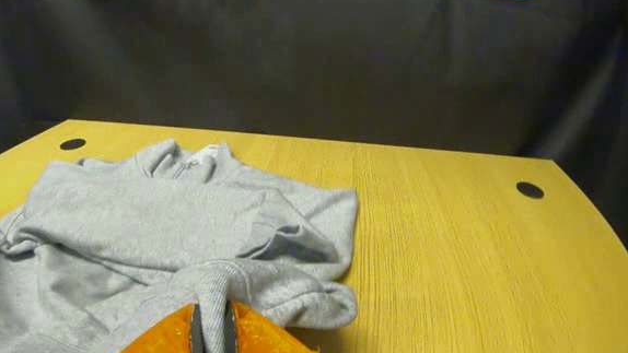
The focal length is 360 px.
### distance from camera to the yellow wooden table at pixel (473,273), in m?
about 0.352 m

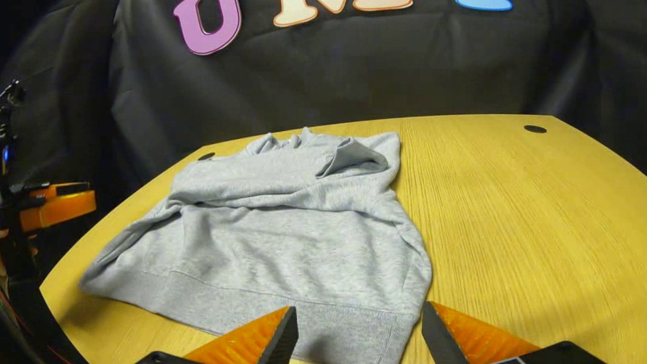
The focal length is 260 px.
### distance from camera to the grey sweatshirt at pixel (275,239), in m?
about 0.273 m

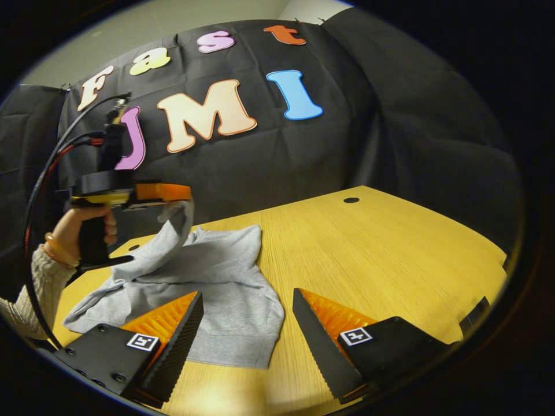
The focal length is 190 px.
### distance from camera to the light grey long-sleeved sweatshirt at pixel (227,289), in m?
about 0.281 m

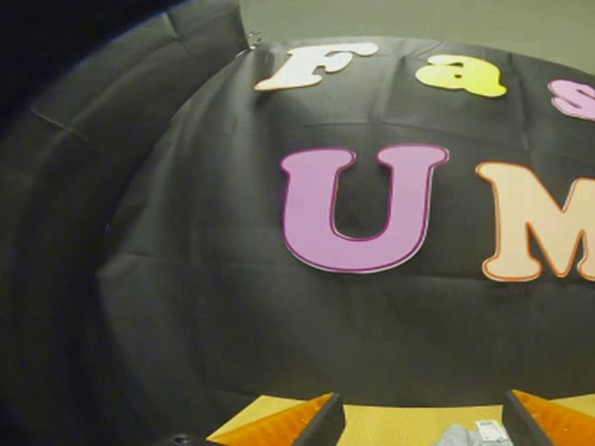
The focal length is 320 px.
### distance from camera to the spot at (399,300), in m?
about 0.510 m

